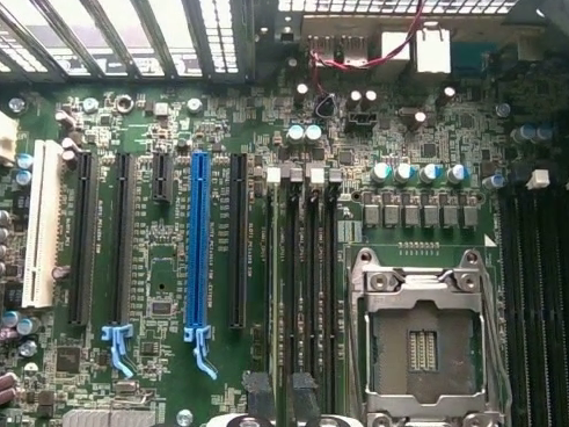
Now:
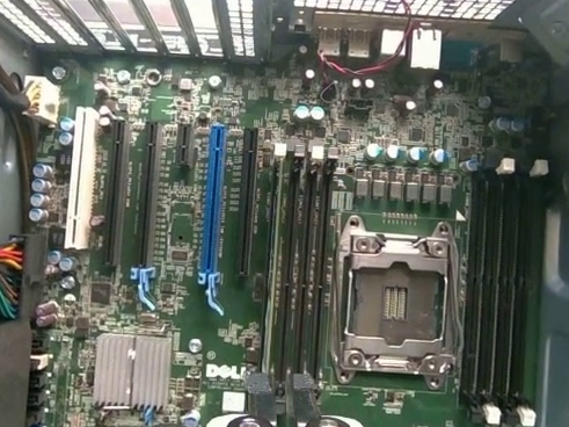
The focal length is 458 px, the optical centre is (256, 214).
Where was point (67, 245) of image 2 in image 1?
[25, 303]
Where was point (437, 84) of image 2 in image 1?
[448, 91]
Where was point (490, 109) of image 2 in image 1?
[510, 118]
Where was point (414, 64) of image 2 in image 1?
[421, 68]
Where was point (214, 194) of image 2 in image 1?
[199, 232]
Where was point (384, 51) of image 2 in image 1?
[385, 56]
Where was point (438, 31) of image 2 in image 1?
[445, 31]
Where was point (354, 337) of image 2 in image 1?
[377, 396]
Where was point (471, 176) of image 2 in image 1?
[497, 194]
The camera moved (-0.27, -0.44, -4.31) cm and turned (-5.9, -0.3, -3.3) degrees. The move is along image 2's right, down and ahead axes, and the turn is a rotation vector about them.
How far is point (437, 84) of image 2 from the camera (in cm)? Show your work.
Match in image 1: (448, 91)
Lens distortion: small
Without the rotation = (448, 91) rotated by (5.9, 0.3, 3.3) degrees = (466, 50)
Shift in y = 50 - 84 = -34 px
Pixels from centre = 50 - 214 = -164 px
Depth = (focal length * move down - pixels from centre * move ahead) / shift = (458 * (-0.44) - (-164) * (-4.31)) / (-34) = (-201.52 - 706.84) / (-34) = -908.36 / (-34) = 26.7 cm
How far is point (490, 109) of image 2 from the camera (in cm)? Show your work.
Match in image 1: (510, 118)
Lens distortion: small
Without the rotation = (510, 118) rotated by (5.9, 0.3, 3.3) degrees = (526, 83)
Shift in x = 526 - 490 = 36 px
Pixels from centre = 526 - 256 = 270 px
Depth = (focal length * move right - pixels from centre * move ahead) / shift = (458 * (-0.27) - 270 * (-4.31)) / 36 = (-123.66 - (-1163.7)) / 36 = 1040.04 / 36 = 28.9 cm
